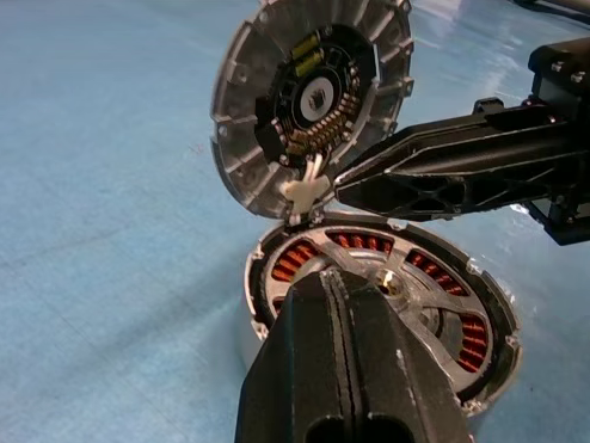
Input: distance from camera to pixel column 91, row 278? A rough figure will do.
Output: 7 in
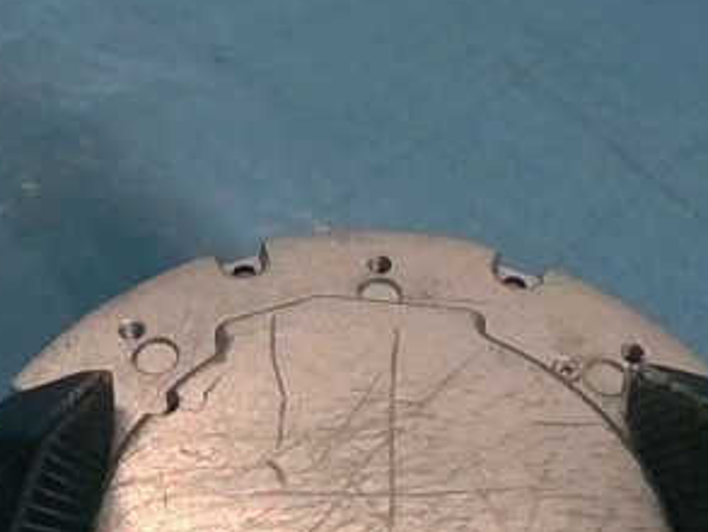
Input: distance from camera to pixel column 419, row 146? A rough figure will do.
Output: 8 in
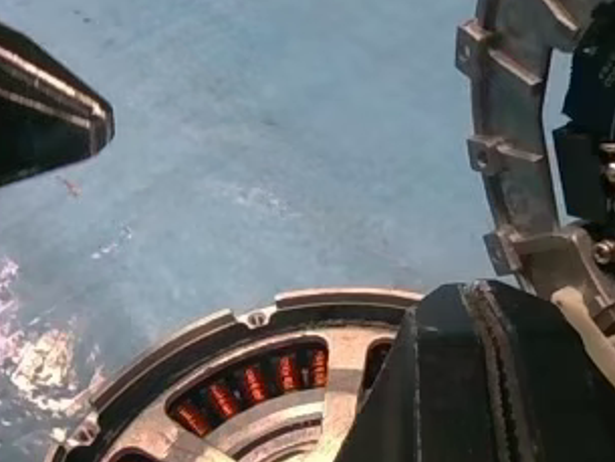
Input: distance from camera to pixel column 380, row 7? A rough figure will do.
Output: 11 in
